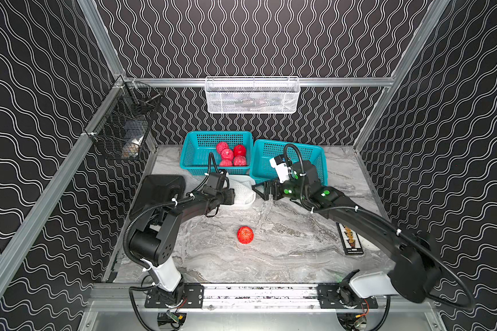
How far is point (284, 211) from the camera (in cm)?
97.5
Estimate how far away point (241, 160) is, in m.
1.071
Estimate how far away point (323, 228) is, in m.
0.922
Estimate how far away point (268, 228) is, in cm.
92.6
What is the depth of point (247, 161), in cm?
110.3
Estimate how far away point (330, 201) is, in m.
0.577
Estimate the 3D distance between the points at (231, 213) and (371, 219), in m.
0.596
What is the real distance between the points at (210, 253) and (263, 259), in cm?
21.3
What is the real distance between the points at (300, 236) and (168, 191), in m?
0.614
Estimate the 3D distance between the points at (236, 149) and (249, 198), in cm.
28.6
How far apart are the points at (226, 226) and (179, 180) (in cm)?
30.7
